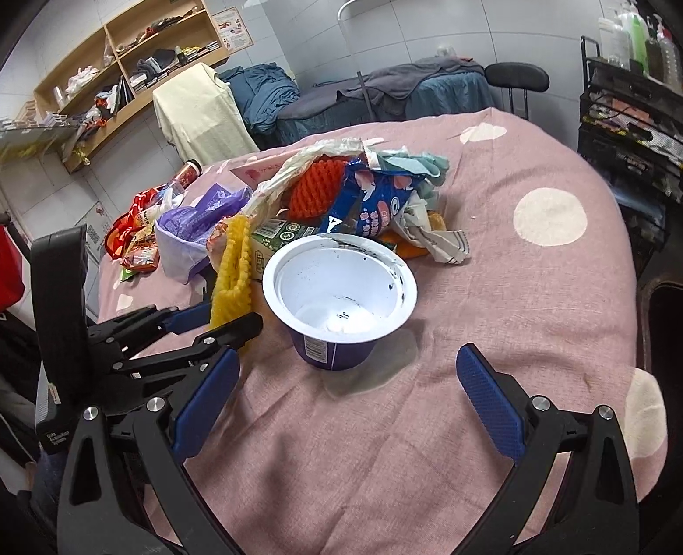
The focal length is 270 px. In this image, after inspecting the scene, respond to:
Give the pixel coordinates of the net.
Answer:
(233,266)

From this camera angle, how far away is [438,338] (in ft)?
0.491

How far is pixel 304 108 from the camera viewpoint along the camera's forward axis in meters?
1.299

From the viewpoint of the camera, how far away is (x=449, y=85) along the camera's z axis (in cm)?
76.2

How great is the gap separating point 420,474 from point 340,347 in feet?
0.249

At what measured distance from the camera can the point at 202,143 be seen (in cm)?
131.6

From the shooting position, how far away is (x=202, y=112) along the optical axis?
1.237 meters

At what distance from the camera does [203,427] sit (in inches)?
2.81

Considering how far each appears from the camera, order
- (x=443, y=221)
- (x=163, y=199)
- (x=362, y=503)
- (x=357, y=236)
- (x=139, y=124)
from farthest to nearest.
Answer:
(x=139, y=124)
(x=163, y=199)
(x=443, y=221)
(x=357, y=236)
(x=362, y=503)

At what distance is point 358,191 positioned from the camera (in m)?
0.190

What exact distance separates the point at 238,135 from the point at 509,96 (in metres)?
1.512

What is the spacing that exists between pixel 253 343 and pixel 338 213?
0.117 meters

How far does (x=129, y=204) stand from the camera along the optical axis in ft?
5.324

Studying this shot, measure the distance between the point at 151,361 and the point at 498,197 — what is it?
28.7 centimetres

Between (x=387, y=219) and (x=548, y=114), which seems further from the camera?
(x=548, y=114)

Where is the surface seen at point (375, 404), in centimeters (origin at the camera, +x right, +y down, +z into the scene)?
(1.8, 6.7, 13.1)

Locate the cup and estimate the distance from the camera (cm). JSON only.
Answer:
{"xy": [338, 297], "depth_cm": 18.4}

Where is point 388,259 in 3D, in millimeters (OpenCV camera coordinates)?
(32, -12, 182)
